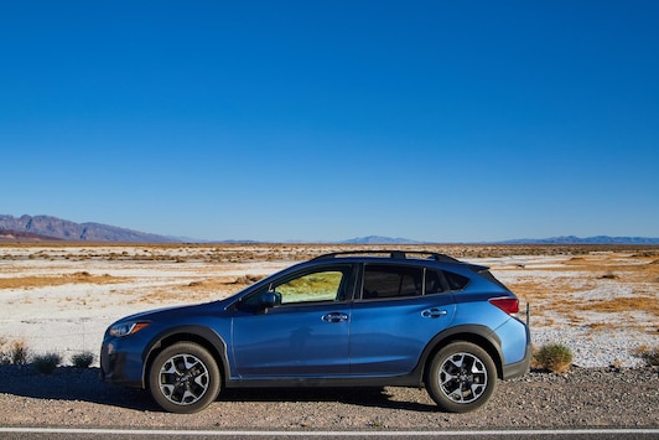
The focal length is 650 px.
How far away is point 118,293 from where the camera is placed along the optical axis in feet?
92.0

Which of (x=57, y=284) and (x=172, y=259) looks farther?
(x=172, y=259)

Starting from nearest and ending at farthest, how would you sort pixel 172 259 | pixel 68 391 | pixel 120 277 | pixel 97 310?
pixel 68 391, pixel 97 310, pixel 120 277, pixel 172 259

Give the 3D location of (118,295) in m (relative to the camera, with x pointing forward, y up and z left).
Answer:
(26.92, -3.14, 8.76)

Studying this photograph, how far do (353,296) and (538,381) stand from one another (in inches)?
130

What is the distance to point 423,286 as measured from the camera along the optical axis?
7237 mm

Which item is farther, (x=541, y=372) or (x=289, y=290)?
(x=541, y=372)

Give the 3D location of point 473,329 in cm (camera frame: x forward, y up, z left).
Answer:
(694, -116, -153)

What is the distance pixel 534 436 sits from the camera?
6.01 meters

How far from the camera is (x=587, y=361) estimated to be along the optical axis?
1244cm

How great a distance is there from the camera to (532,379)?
8.91 meters

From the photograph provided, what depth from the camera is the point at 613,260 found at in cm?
6818

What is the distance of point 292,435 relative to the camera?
19.8ft

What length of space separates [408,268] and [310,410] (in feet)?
6.18

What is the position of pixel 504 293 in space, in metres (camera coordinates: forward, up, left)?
(7.21, -0.81, -1.93)

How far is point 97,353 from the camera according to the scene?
12803mm

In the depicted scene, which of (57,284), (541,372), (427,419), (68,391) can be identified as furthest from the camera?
(57,284)

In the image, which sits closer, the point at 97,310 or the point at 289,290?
the point at 289,290

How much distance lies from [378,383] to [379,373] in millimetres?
112

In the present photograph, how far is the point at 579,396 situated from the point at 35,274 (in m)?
39.5

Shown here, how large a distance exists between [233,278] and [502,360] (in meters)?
31.4

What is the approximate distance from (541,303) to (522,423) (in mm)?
19207

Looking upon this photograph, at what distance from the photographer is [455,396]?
6945 mm
